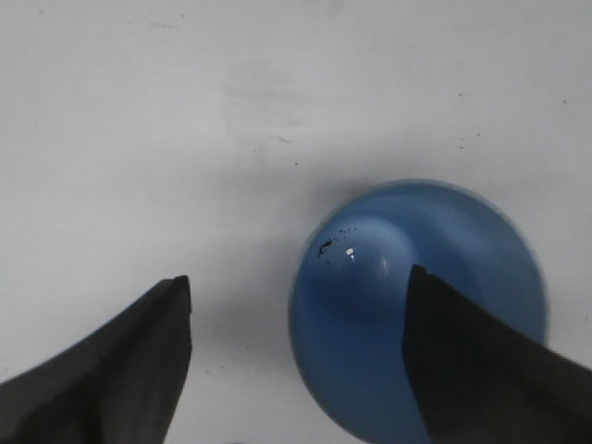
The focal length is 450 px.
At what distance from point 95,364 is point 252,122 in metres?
0.150

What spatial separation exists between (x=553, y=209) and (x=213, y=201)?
0.160 m

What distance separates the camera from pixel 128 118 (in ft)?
0.675

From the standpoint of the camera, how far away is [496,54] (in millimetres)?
217

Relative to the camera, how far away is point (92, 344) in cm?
8.1

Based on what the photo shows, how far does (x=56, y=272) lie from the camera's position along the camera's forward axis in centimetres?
20.2

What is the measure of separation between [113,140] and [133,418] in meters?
0.149

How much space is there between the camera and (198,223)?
0.677ft

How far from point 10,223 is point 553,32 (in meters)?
0.265

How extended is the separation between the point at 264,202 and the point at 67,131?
0.304 ft

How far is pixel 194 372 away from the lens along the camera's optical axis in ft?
0.672

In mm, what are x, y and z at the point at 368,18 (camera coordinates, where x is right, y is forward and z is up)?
(34, 214, 86)

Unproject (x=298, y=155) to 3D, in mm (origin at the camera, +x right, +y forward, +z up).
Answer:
(1, 210, 21)

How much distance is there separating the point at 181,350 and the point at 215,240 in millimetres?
99

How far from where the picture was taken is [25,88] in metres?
0.203

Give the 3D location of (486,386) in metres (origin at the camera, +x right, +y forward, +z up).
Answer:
(0.033, 0.081, -0.033)

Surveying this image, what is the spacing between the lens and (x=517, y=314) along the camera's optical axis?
0.478ft

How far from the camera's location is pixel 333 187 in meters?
0.211
